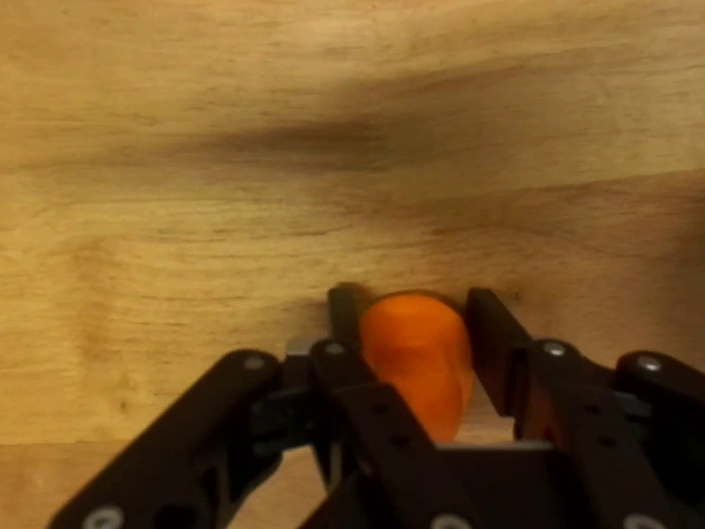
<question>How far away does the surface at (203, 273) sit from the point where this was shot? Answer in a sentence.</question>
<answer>The camera's distance to the surface at (203, 273) comes out to 17.6 cm.</answer>
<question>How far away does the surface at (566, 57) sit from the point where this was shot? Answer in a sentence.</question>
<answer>The camera's distance to the surface at (566, 57) comes out to 15.1 cm.</answer>
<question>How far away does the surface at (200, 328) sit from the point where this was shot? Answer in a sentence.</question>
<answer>The camera's distance to the surface at (200, 328) comes out to 18.1 cm.</answer>
